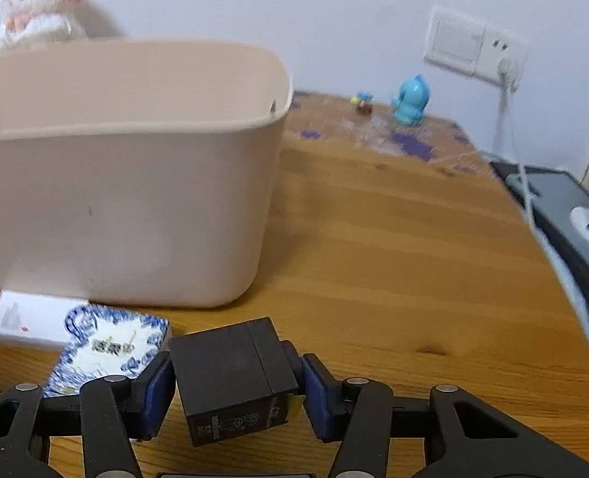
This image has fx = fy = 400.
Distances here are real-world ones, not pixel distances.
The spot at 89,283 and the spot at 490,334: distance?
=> 24.9 cm.
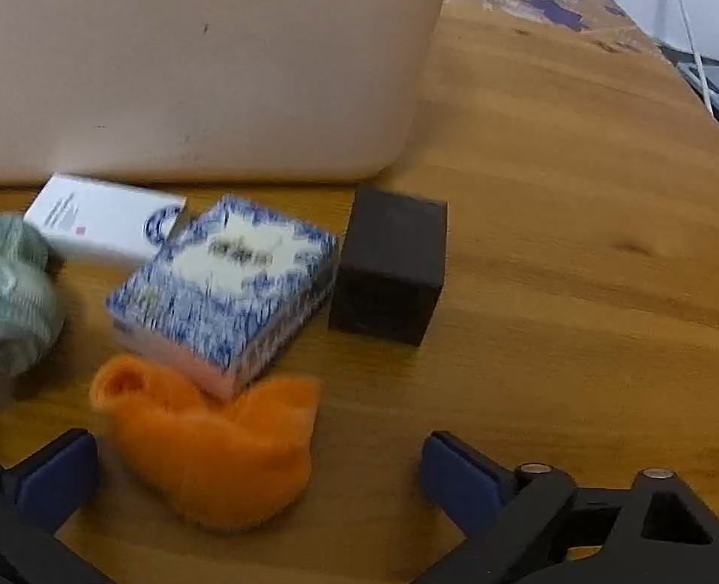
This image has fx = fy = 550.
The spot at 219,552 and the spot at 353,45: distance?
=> 15.4 cm.
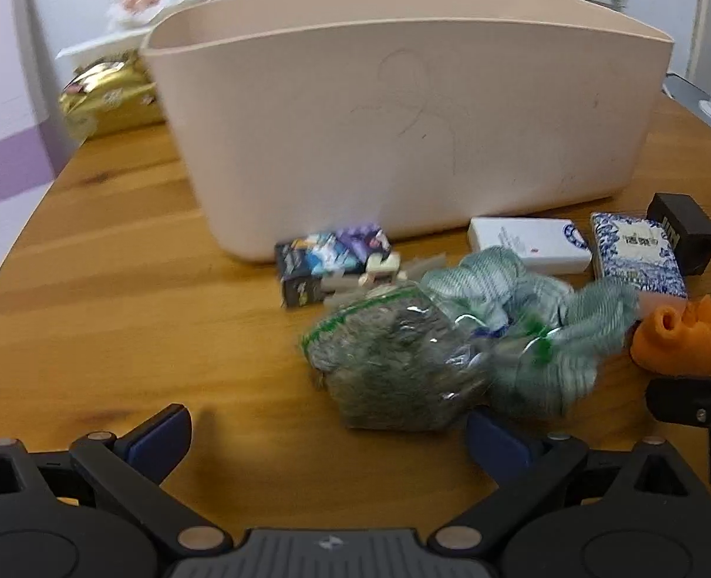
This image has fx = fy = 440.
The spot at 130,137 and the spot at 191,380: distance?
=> 30.7 cm.
